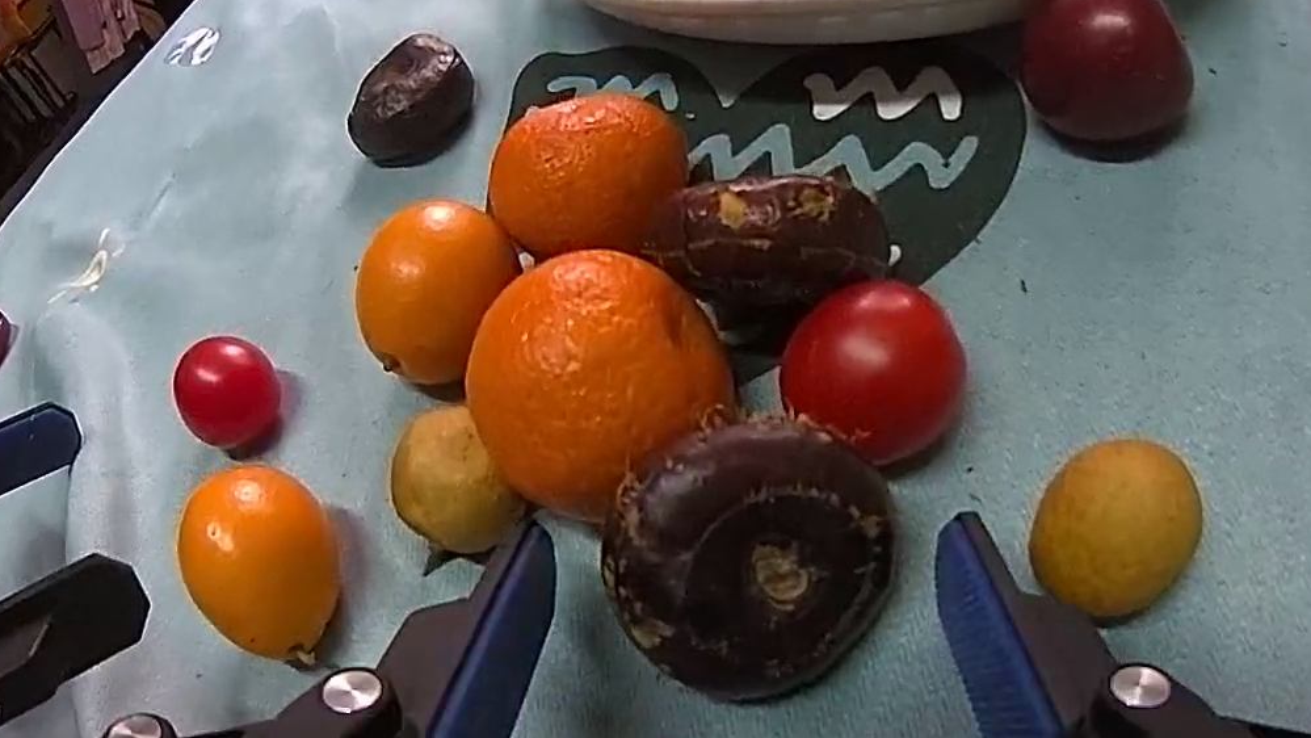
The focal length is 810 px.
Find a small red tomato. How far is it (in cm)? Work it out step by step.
Location: (874, 367)
Endpoints: (804, 319), (957, 414)
Size in pixels = √((957 - 804)² + (414 - 319)²) = 180 px
Physical size ≈ 2.9 cm
Depth = focal length × physical size / size in pixels = 810 × 2.9 / 180 = 13.1 cm
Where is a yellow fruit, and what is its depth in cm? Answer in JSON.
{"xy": [1114, 533], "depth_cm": 10.2}
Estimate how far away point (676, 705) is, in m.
0.120
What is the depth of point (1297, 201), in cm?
14.4
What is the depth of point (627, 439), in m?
0.119
